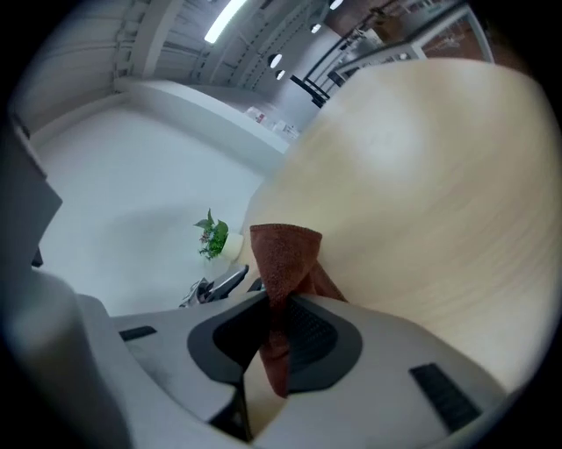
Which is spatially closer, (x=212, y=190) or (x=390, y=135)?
(x=390, y=135)

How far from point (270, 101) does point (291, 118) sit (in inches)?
43.30

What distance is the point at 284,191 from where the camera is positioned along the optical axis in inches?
17.52

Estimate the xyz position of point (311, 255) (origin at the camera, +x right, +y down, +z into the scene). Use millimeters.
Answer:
(26, 26, 105)

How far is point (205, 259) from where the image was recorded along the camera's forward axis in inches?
23.04

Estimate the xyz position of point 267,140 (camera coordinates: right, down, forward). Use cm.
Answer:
(-12.6, -83.2, 119.1)

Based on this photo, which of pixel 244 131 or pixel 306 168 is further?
pixel 244 131

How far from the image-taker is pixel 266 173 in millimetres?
1339

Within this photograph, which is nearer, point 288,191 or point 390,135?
point 390,135

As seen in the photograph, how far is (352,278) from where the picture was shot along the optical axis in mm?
137

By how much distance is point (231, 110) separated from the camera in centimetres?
117.4

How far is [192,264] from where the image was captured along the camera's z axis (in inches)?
21.18

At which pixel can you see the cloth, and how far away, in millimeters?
[286,255], 101 millimeters

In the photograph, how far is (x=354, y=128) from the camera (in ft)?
0.81

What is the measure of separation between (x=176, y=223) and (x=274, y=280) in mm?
717

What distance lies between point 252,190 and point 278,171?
1.571ft

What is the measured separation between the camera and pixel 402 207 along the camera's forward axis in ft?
0.38

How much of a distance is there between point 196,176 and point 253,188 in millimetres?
456
